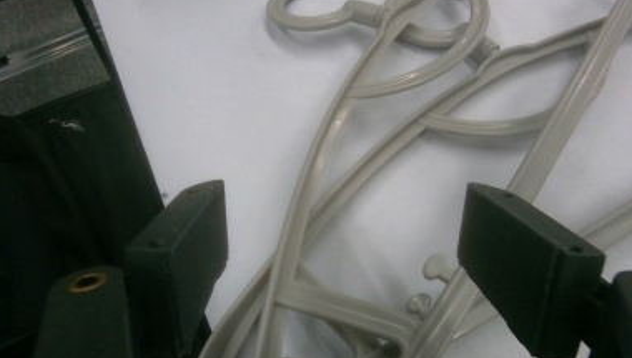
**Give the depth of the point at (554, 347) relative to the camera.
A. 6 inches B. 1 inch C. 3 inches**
C

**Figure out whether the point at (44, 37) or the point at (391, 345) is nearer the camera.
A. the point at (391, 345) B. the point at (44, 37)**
A

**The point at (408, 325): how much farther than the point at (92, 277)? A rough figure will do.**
3 inches

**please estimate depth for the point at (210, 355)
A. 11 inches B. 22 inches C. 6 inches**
C

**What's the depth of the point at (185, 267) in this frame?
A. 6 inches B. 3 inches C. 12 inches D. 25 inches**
B

